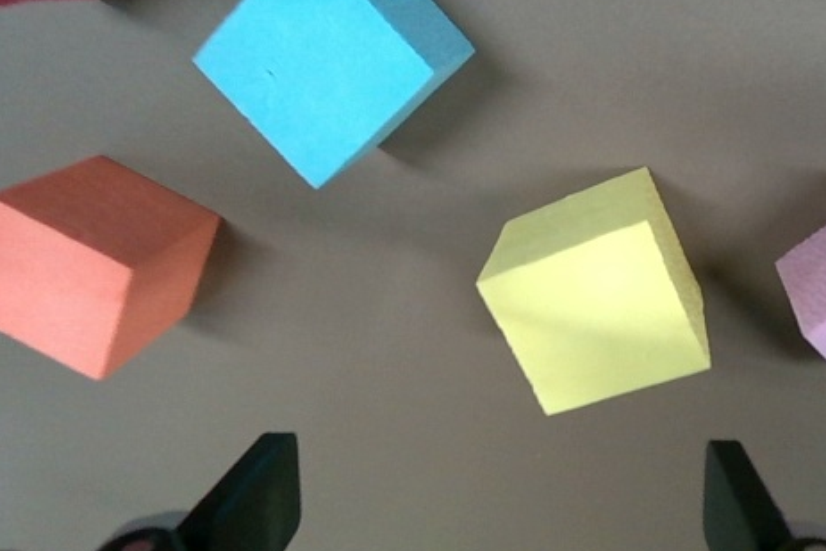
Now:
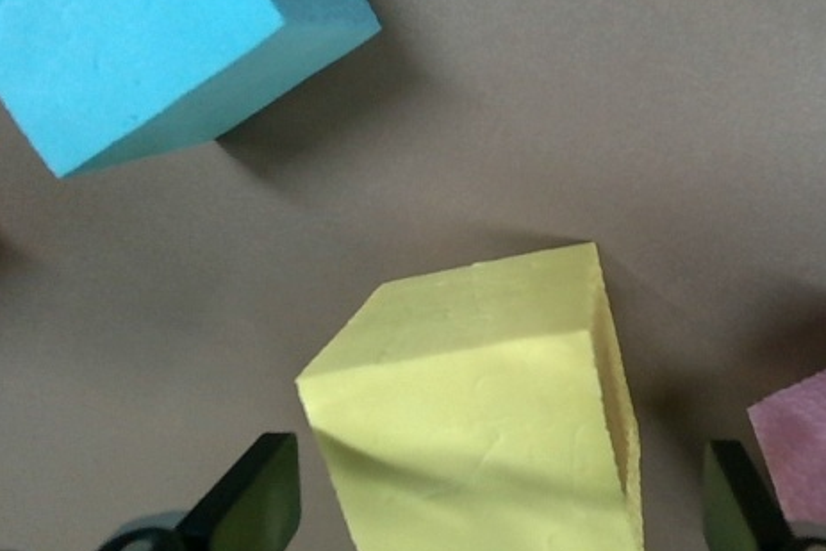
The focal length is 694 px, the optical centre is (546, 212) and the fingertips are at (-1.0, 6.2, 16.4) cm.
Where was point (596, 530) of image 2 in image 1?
[676, 345]
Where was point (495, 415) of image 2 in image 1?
[600, 284]
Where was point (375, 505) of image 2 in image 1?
[537, 352]
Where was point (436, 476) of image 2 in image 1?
[570, 328]
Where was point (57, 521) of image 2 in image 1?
[315, 422]
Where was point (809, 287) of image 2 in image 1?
[802, 171]
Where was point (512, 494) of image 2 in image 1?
[620, 332]
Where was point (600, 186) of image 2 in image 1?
[643, 127]
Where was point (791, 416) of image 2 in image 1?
[802, 261]
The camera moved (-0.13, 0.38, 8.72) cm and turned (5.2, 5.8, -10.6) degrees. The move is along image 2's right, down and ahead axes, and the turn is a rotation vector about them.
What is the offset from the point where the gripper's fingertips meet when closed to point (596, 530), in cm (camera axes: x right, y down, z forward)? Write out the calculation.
Same point in image 1: (676, 345)
Lens distortion: small
With the camera's turn undone = (676, 345) rotated by (-5.2, -5.8, 10.6) degrees = (574, 425)
Shift in y = 425 - 530 = -105 px
Pixels from centre = 425 - 212 = 213 px
Depth = (focal length * move down - pixels from centre * move ahead) / shift = (694 * 0.38 - 213 * 8.72) / (-105) = (263.72 - 1857.36) / (-105) = -1593.64 / (-105) = 15.2 cm
Right of the camera = (x - centre x) * depth / focal length = (596 - 546) * 15.2 / 694 = 1.1 cm
Down from the camera = (y - centre y) * depth / focal length = (530 - 212) * 15.2 / 694 = 7.0 cm
Offset = (right, down, depth) - fingertips = (1.1, 7.0, 15.2) - (-1.0, 6.2, 16.4) = (2.1, 0.8, -1.2) cm
If I closed now, would that point be between the fingertips? maybe
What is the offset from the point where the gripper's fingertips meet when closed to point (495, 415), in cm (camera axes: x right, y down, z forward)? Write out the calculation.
Same point in image 1: (600, 284)
Lens distortion: small
With the camera's turn undone = (600, 284) rotated by (-5.2, -5.8, 10.6) degrees = (510, 350)
Shift in y = 350 - 415 = -65 px
Pixels from centre = 350 - 212 = 138 px
Depth = (focal length * move down - pixels from centre * move ahead) / shift = (694 * 0.38 - 138 * 8.72) / (-65) = (263.72 - 1203.36) / (-65) = -939.64 / (-65) = 14.5 cm
Right of the camera = (x - centre x) * depth / focal length = (495 - 546) * 14.5 / 694 = -1.1 cm
Down from the camera = (y - centre y) * depth / focal length = (415 - 212) * 14.5 / 694 = 4.2 cm
Offset = (right, down, depth) - fingertips = (-1.1, 4.2, 14.5) - (-1.0, 6.2, 16.4) = (-0.1, -2.0, -1.9) cm
If I closed now, would that point be between the fingertips? no
